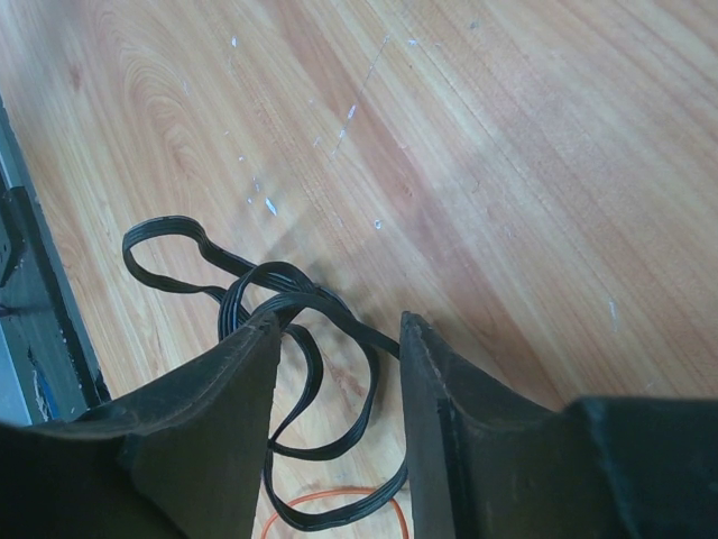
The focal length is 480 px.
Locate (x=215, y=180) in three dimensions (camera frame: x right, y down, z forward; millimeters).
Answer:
(-64, -40, 216)

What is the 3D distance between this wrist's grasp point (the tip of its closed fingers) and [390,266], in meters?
0.028

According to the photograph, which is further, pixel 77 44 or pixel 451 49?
pixel 77 44

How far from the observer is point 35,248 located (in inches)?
14.70

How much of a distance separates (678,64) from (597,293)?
0.054 meters

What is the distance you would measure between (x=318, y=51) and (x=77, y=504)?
0.518 feet

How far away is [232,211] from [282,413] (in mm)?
90

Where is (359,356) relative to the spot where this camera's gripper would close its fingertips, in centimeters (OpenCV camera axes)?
(0.8, 1.4, 2.4)

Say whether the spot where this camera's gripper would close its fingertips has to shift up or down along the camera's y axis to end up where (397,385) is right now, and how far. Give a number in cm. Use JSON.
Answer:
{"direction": "down", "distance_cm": 2.2}

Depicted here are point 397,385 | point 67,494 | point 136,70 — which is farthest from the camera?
point 136,70

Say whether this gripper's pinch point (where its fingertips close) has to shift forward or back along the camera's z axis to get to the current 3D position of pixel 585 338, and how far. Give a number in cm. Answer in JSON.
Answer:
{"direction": "back", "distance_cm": 2.5}

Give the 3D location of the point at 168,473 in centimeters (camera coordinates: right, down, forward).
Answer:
(-2.5, 2.7, 6.3)

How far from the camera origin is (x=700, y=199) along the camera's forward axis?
10.5 cm

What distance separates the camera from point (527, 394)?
0.135m

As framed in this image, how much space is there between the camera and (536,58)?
0.123m

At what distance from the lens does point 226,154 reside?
0.209 m

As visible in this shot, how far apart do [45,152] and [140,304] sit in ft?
0.526

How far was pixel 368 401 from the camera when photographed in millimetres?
168

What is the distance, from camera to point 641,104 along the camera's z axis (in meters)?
0.110

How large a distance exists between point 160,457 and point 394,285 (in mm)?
107

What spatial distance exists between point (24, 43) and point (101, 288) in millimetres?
198

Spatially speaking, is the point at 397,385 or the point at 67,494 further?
the point at 397,385

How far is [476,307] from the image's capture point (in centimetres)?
14.2

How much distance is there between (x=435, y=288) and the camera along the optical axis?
15.0 centimetres

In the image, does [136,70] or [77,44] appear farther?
[77,44]

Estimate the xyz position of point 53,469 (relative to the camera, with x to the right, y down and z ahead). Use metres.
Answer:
(-0.029, 0.019, 0.045)

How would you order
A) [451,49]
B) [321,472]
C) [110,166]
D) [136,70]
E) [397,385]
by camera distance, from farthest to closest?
[110,166]
[136,70]
[321,472]
[397,385]
[451,49]
